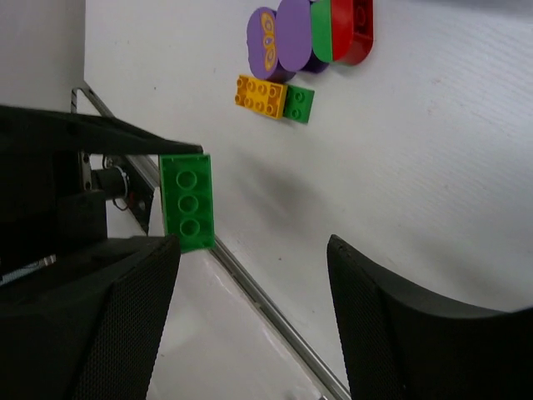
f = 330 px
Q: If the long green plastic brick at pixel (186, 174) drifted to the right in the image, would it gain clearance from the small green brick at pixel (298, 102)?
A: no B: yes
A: A
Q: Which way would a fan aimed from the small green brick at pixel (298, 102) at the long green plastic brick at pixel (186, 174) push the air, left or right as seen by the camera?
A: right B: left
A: B
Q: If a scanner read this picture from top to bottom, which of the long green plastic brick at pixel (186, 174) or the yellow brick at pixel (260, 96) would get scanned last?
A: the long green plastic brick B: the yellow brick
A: A
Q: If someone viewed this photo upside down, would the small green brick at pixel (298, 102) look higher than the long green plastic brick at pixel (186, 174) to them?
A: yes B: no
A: B
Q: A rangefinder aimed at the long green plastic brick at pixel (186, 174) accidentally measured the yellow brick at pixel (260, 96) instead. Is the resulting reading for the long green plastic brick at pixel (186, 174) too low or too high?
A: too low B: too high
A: B
